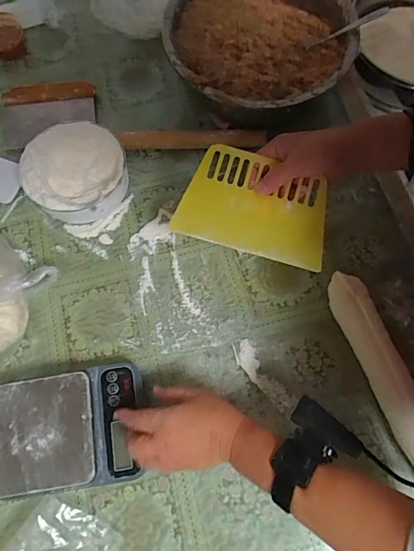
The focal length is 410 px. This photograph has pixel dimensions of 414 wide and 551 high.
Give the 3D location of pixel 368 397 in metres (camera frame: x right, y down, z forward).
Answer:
(0.198, 0.150, 0.508)

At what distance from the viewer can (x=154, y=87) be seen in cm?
67.3

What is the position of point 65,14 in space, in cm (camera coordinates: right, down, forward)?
(-24.1, -44.7, 70.9)

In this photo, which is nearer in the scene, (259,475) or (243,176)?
(259,475)

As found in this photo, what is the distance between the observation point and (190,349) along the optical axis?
534 mm

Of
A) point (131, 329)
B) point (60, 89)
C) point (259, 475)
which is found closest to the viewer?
point (259, 475)

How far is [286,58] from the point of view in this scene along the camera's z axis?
59.1cm

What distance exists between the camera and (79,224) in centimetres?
59.0

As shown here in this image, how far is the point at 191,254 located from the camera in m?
0.581

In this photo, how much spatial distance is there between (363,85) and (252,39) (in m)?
0.406

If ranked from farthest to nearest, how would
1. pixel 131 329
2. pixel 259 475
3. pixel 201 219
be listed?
pixel 131 329, pixel 201 219, pixel 259 475

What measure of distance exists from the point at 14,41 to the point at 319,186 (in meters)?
0.562

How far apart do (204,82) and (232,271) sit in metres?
0.251

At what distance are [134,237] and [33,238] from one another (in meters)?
0.149

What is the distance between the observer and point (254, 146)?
60.8 cm

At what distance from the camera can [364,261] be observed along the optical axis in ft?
1.854

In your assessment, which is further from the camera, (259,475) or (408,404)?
(408,404)

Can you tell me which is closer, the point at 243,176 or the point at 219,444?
the point at 219,444

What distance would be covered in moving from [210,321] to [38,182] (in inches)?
11.36

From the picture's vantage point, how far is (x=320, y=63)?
0.583 meters

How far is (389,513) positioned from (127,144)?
544 millimetres

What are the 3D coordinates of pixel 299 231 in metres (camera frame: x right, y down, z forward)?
(0.103, -0.050, 0.463)

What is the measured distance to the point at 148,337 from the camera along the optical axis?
0.545 metres
